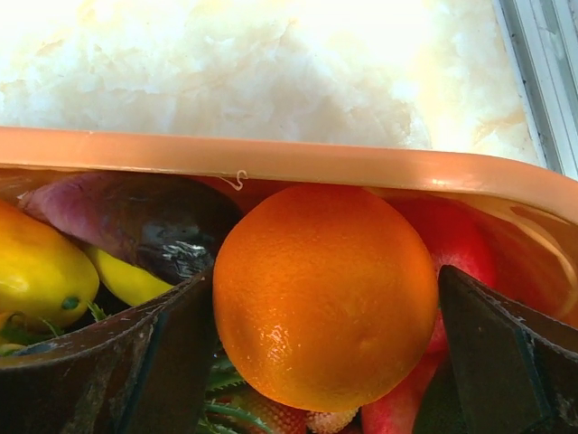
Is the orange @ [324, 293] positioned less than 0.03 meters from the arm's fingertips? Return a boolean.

False

